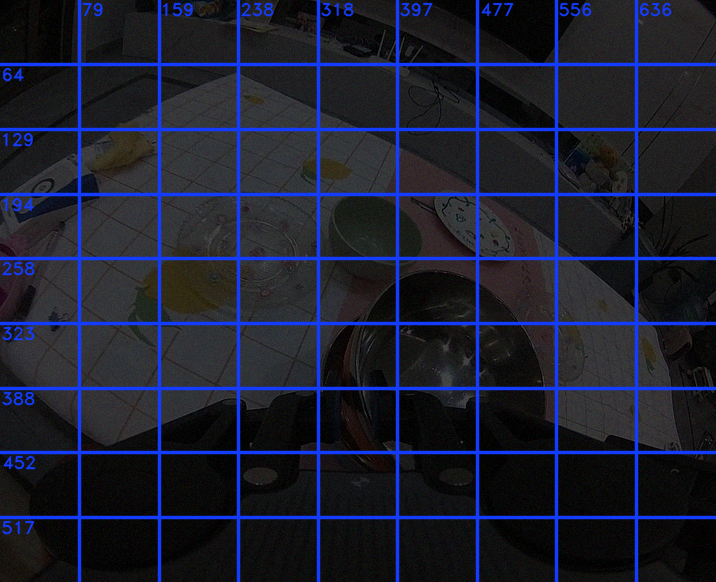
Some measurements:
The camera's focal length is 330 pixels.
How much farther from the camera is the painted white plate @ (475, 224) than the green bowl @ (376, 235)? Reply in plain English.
The painted white plate @ (475, 224) sits deeper in the scene than the green bowl @ (376, 235), by 0.116 m.
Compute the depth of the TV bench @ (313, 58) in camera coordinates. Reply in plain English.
The depth at the TV bench @ (313, 58) is 1.206 m.
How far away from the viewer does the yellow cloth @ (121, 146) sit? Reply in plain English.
The distance between the lens and the yellow cloth @ (121, 146) is 0.286 m.
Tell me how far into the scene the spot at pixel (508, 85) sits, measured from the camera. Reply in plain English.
The camera's distance to the spot at pixel (508, 85) comes out to 1.268 m.
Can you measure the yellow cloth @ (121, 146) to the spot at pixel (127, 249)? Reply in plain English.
Measured in 3D, the distance from the yellow cloth @ (121, 146) to the spot at pixel (127, 249) is 0.145 m.
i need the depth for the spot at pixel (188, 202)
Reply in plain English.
The estimated depth of the spot at pixel (188, 202) from the camera is 0.317 m.
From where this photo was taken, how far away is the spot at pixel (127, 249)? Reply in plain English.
The estimated depth of the spot at pixel (127, 249) from the camera is 0.260 m.
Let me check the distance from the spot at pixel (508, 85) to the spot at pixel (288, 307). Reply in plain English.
The distance of the spot at pixel (508, 85) from the spot at pixel (288, 307) is about 1.646 m.
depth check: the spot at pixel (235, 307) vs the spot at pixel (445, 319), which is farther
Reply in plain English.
Of the spot at pixel (235, 307) and the spot at pixel (445, 319), the one with the larger depth is the spot at pixel (235, 307).
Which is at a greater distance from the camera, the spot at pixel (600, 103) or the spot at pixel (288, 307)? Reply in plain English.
Checking the spot at pixel (600, 103) against the spot at pixel (288, 307), the farther from the camera turns out to be the spot at pixel (600, 103).
